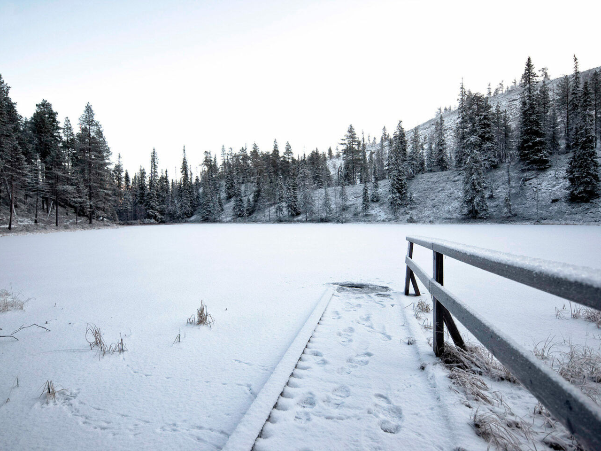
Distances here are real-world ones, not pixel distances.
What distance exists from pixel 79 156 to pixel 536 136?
6519cm

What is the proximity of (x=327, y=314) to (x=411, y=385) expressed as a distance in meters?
1.98

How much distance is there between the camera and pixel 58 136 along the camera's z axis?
41.8 meters

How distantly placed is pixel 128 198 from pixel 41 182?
3567 cm

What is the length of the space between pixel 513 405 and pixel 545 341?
140cm

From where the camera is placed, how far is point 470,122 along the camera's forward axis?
132 ft

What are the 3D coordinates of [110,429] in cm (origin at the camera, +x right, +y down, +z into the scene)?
(-147, 157, 204)

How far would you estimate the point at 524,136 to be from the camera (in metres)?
38.1

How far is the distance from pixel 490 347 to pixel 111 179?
53.8m

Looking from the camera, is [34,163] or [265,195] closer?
[34,163]

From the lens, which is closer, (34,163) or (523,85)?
(34,163)

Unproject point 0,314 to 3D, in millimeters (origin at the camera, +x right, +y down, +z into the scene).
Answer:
(-5352, 1575, 4665)

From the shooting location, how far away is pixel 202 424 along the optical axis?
206 cm

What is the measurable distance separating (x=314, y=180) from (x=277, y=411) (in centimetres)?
6755

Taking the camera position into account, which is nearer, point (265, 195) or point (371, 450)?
point (371, 450)

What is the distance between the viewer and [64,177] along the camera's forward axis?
33.6 metres

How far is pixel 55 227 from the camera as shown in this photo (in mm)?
30441

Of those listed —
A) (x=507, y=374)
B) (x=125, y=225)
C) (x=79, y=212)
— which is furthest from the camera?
(x=125, y=225)

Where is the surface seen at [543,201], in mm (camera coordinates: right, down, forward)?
(29154, -2856, 32487)

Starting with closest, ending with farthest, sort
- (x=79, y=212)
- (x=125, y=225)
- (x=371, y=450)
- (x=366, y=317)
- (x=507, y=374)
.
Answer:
(x=371, y=450)
(x=507, y=374)
(x=366, y=317)
(x=79, y=212)
(x=125, y=225)

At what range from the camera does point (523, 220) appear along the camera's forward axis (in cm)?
3160

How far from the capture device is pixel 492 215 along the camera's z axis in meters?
34.8

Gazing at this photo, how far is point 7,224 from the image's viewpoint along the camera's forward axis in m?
26.6
